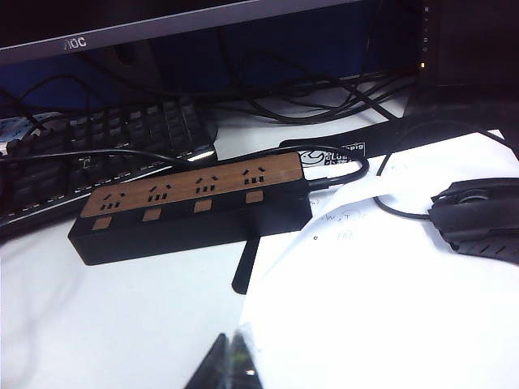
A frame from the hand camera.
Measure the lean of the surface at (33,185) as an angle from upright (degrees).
80
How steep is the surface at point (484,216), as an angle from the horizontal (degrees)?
27
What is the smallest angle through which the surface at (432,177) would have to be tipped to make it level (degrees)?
1
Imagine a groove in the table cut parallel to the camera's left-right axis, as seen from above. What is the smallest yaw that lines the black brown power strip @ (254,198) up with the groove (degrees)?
2
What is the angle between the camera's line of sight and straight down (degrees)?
53
